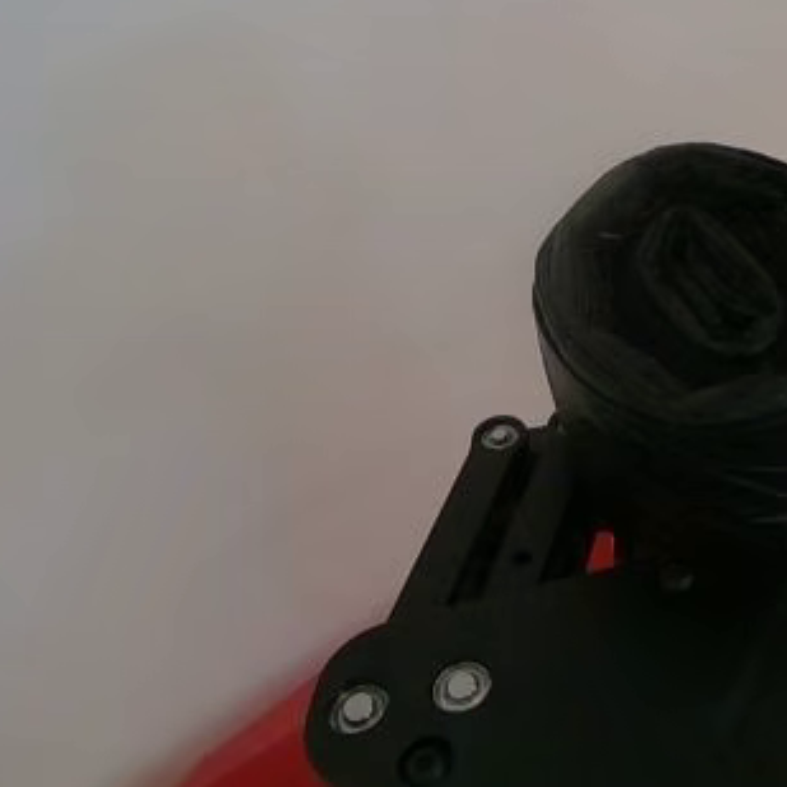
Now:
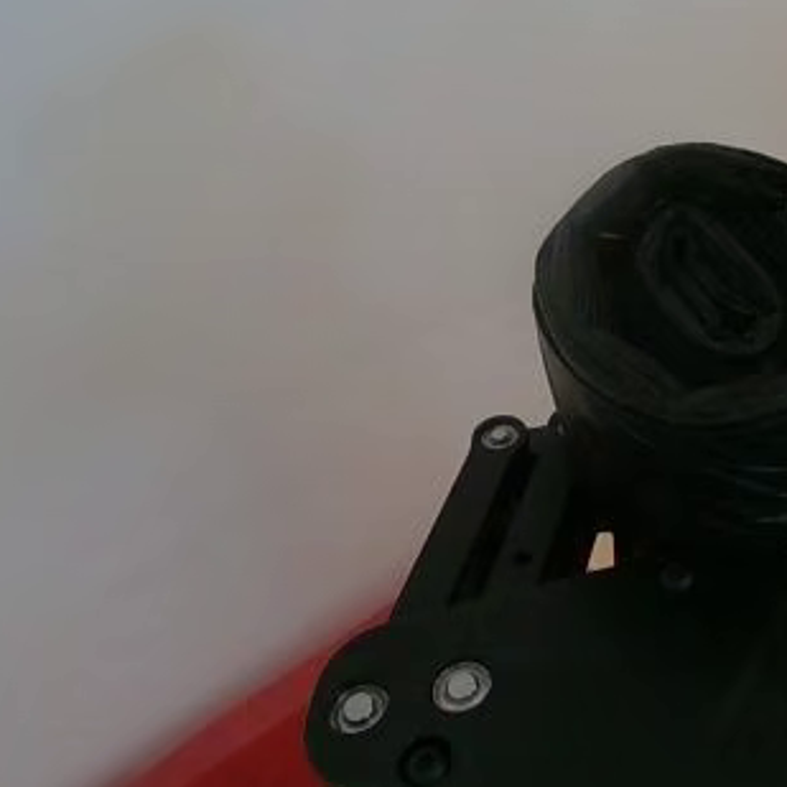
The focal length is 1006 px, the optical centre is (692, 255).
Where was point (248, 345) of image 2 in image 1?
[349, 323]
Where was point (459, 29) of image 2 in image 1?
[550, 25]
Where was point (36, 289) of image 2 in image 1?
[165, 264]
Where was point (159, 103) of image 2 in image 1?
[277, 92]
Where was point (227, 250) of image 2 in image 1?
[334, 233]
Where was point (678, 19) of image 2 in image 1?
[755, 17]
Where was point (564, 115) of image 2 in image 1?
[645, 109]
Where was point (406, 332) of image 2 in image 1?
[493, 315]
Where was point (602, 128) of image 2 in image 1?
[680, 122]
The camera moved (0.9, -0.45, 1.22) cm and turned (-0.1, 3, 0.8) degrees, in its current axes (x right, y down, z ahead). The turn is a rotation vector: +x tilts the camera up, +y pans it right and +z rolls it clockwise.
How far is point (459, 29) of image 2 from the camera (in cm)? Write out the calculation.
Same point in image 1: (550, 25)
Lens distortion: small
Corrected for the turn = (550, 25) rotated by (0.1, -3, -0.8) degrees = (493, 23)
Shift in x = 493 − 459 = 34 px
Pixels from centre = 493 − 692 = -199 px
Depth = (focal length × move right − pixels from centre × move ahead) ÷ shift = (1006 × 0.9 − (-199) × 1.22) ÷ 34 = (905.4 − (-242.78)) ÷ 34 = 1148.18 ÷ 34 = 33.8 cm
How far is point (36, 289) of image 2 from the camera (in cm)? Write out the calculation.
Same point in image 1: (165, 264)
Lens distortion: too large to triangulate
Estimated depth ≈ 26.2 cm
